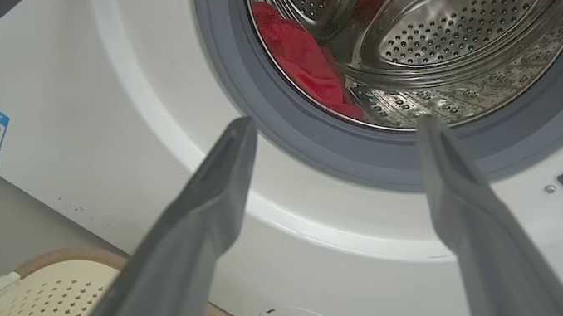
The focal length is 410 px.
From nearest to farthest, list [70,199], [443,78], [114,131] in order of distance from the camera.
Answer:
[114,131] < [70,199] < [443,78]

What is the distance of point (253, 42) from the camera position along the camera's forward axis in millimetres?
413

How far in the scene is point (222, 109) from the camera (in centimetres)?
39.3

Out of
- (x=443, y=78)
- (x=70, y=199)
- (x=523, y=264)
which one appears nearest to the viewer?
(x=523, y=264)

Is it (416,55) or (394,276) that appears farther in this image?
(416,55)

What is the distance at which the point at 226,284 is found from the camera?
0.55 metres

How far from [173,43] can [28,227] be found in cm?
33.3

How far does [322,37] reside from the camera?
28.54 inches

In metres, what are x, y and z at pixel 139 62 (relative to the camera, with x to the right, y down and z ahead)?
(-0.126, -0.086, 0.381)

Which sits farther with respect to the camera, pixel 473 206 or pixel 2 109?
pixel 2 109

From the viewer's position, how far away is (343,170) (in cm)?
39.3

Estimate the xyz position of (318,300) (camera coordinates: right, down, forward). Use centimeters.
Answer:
(4.6, 17.1, 51.7)

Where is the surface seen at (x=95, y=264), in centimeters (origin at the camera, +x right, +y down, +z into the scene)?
(-17.3, 9.9, 42.9)

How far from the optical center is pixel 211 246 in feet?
0.28

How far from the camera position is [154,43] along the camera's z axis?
36.5 cm

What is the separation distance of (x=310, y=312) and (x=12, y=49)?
42.7 centimetres

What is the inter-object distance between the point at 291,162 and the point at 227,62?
0.383 feet

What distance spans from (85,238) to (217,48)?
1.133ft

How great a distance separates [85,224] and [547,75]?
1.764 ft

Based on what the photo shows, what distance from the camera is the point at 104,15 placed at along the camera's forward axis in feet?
1.13

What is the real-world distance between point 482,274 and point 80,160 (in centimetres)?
46.6

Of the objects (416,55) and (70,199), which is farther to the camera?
(416,55)

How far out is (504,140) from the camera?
0.34m
